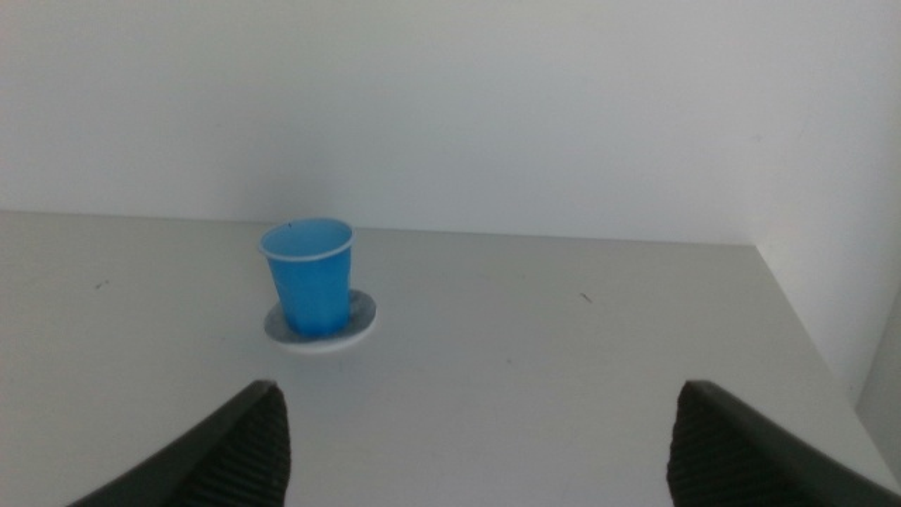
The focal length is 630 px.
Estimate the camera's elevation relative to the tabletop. It's 28.7 cm up.
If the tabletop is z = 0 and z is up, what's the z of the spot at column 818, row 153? Its height is 9.6 cm.
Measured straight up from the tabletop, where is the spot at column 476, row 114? It's 12.5 cm up.
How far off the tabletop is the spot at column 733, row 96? It's 14.5 cm up.
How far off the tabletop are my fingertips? The drop is 20.3 cm.
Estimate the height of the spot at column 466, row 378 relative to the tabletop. Its height is 0.0 cm.
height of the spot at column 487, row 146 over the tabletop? It's 9.4 cm up.
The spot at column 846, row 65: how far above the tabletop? It's 17.3 cm up.
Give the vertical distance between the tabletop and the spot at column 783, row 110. Its height is 13.3 cm.
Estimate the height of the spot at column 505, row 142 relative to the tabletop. It's 9.8 cm up.
